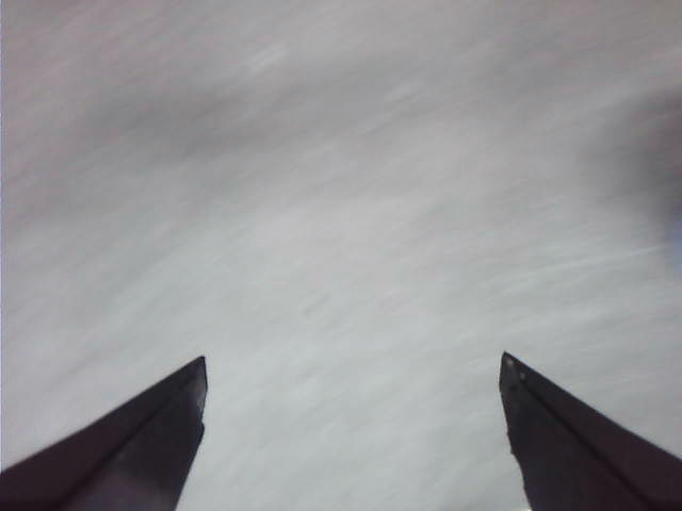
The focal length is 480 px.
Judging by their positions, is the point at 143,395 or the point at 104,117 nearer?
the point at 143,395

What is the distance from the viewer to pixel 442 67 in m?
0.274

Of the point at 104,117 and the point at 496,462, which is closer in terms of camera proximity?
the point at 104,117

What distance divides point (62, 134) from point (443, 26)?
217 mm

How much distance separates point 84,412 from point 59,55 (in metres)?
0.196

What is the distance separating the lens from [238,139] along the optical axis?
0.884ft

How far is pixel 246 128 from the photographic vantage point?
0.269 meters

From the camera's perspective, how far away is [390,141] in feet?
0.907

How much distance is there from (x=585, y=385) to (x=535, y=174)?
0.135 meters

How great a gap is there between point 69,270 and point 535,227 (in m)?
0.266

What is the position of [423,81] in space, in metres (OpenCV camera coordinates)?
(0.039, -0.098, 0.274)

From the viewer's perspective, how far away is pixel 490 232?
0.940ft

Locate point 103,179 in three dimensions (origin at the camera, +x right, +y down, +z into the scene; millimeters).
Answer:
(-137, -41, 266)

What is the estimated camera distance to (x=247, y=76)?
26.6 centimetres

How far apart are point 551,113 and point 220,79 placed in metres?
0.189

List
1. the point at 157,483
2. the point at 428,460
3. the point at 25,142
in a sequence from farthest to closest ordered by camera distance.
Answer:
the point at 428,460
the point at 25,142
the point at 157,483

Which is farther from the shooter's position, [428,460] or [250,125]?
[428,460]

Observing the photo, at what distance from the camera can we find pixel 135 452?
0.285 ft

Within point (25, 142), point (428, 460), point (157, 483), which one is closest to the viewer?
point (157, 483)

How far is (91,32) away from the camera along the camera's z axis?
25.8cm

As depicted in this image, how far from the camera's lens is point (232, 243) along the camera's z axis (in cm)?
27.5

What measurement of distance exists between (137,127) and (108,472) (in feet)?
0.744

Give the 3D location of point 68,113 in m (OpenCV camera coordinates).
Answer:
(-0.153, -0.076, 0.261)
